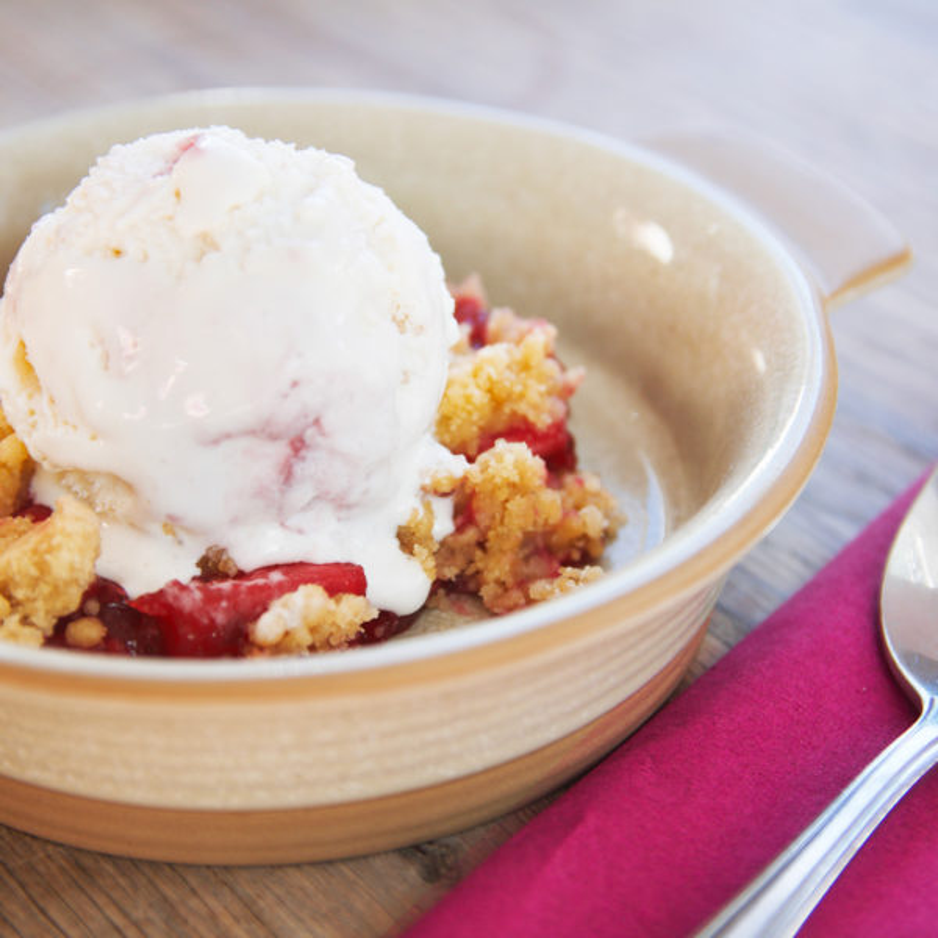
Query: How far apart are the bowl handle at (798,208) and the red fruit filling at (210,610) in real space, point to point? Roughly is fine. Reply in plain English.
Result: The distance is about 5 in.
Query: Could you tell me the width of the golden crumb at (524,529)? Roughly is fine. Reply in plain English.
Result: The golden crumb at (524,529): about 1 in.
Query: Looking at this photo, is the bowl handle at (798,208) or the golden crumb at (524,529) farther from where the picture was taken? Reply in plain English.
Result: The more distant is the bowl handle.
